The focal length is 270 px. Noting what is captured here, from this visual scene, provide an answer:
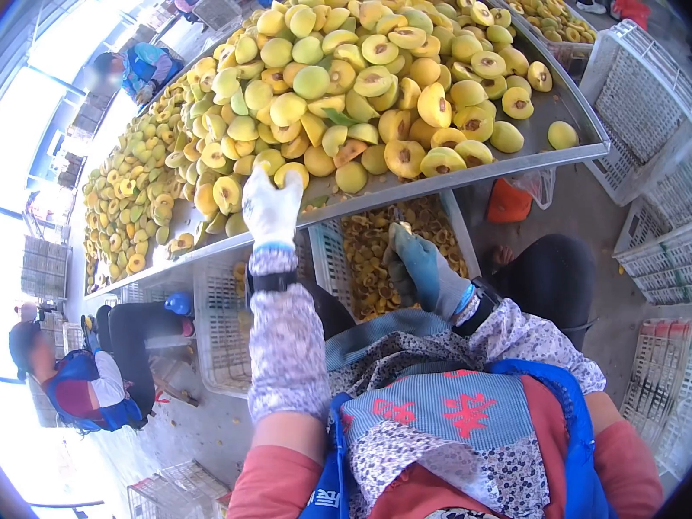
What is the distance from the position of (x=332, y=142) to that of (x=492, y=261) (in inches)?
21.20

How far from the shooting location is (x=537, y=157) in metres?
0.297

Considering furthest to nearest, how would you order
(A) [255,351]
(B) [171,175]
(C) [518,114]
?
(B) [171,175] → (C) [518,114] → (A) [255,351]

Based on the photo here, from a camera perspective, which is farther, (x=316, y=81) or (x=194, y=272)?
(x=194, y=272)

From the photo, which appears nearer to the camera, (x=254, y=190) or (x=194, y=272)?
(x=254, y=190)

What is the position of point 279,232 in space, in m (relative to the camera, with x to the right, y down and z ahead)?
(-0.090, -0.037, 0.351)

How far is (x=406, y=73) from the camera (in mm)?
381

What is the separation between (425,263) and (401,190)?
123 mm

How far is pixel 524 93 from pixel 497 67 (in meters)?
0.067

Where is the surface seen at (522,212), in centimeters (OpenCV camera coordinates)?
(44.3, -11.5, 55.5)

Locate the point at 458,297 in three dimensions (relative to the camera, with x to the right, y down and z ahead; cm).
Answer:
(13.6, 4.7, 30.2)

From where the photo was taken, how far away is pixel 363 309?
0.667 metres

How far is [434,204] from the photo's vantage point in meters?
0.634

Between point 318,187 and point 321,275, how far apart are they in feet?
0.668

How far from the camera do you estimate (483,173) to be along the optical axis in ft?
1.097

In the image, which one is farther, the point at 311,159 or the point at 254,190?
the point at 311,159

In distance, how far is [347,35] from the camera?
34.1 cm

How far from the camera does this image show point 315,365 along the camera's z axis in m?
0.323

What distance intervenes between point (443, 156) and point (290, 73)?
30.3 cm

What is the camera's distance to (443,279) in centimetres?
31.4

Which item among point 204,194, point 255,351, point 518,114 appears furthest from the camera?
point 204,194

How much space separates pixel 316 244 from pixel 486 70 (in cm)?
51.7

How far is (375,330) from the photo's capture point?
0.462 meters
